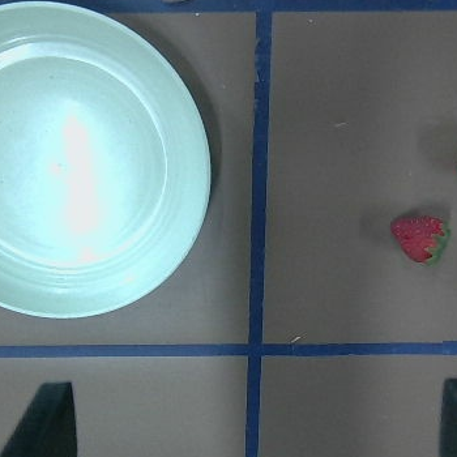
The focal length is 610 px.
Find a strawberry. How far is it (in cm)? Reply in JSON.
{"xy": [421, 236], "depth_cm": 39.2}
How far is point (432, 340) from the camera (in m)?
0.446
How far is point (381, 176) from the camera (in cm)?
40.5
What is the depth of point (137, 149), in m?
0.392
